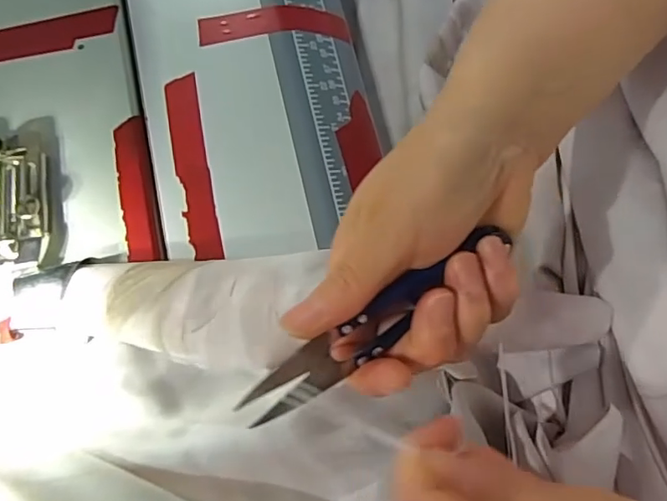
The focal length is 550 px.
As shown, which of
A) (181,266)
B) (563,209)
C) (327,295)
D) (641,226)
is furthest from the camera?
(563,209)

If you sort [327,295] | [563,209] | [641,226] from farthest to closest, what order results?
1. [563,209]
2. [641,226]
3. [327,295]

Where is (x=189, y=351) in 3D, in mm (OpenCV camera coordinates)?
(-59, 41, 225)

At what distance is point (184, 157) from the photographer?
0.955 feet

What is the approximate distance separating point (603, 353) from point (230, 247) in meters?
0.199

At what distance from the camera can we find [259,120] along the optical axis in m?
0.295

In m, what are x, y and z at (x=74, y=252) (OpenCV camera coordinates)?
(-0.130, 0.001, 0.279)

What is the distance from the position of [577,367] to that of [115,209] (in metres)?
0.251

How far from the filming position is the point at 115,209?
0.283 m

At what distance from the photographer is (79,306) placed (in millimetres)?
262

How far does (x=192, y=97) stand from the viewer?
300 mm

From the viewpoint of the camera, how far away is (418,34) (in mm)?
399

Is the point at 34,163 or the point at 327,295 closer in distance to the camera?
the point at 327,295

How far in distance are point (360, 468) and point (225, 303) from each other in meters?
0.093

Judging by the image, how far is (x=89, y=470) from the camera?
0.766 feet

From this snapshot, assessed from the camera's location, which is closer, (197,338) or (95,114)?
(197,338)

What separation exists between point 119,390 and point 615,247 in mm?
256

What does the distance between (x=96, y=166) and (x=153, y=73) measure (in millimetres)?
60

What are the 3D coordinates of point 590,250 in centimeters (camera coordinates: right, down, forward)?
(14.1, 0.0, 29.7)

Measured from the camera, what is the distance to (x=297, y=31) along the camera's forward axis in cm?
30.3

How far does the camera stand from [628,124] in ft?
1.000

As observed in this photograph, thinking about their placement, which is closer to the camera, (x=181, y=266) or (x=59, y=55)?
(x=181, y=266)

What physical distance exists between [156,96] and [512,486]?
0.254 metres
